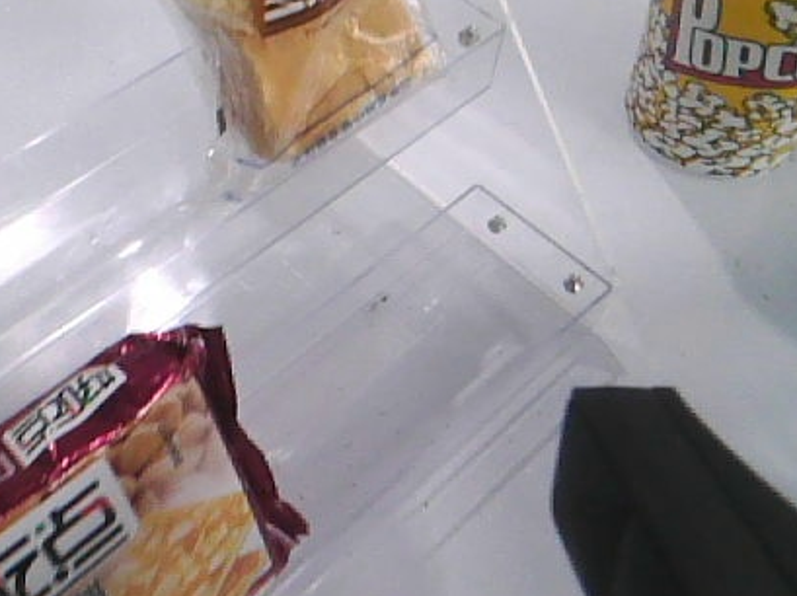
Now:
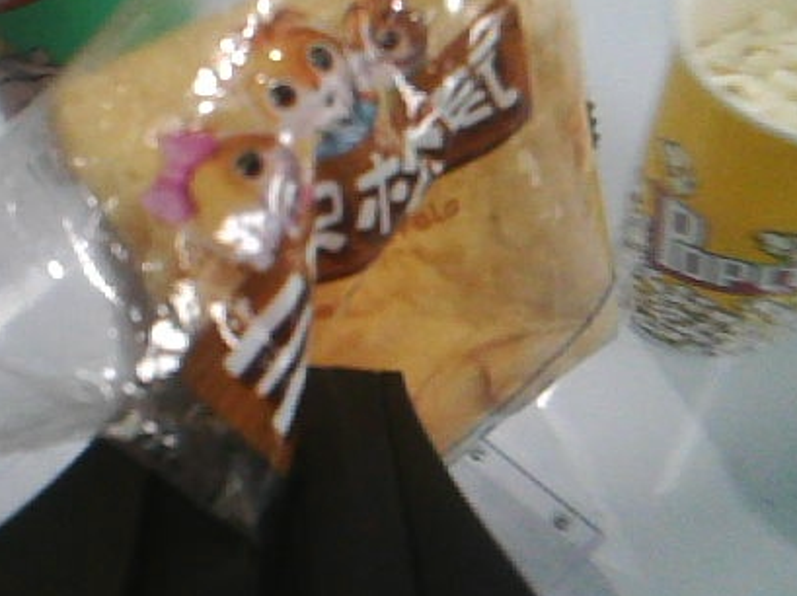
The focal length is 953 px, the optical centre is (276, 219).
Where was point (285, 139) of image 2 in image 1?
out of view
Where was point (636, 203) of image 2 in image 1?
[659, 5]
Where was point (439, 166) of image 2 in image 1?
out of view
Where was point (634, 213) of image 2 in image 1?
[656, 16]
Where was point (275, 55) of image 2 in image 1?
out of view
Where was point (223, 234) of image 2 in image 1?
out of view
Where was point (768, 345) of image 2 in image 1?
[772, 174]
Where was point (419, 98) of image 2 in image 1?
out of view
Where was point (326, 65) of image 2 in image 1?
out of view
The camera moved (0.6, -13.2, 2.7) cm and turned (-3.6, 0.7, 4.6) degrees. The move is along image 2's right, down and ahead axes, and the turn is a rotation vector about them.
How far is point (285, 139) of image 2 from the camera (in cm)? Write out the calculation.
Match in image 1: out of view, so can't triangulate
Depth: about 10.5 cm
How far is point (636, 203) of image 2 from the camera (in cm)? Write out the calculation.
Match in image 1: (659, 5)
Lens distortion: small
Without the rotation = (659, 5) rotated by (3.6, -0.7, -4.6) degrees = (631, -88)
Parallax in y = -88 - 203 = -291 px
Pixels from centre = -88 - 219 = -307 px
Depth = (focal length * move down - pixels from centre * move ahead) / parallax = (953 * (-13.2) - (-307) * 2.7) / (-291) = (-12579.6 - (-828.9)) / (-291) = -11750.7 / (-291) = 40.4 cm
